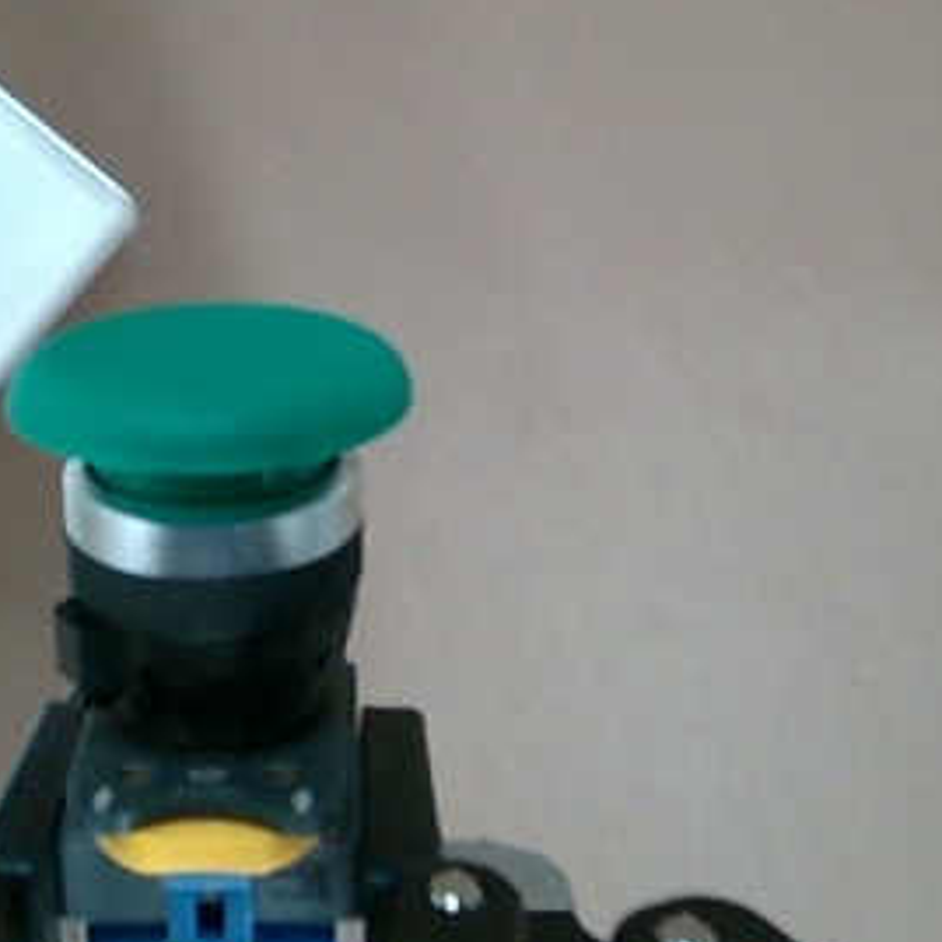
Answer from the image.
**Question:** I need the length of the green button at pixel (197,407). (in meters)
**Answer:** Roughly 0.037 m.

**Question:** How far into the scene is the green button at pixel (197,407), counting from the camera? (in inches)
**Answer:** Roughly 4.8 in.

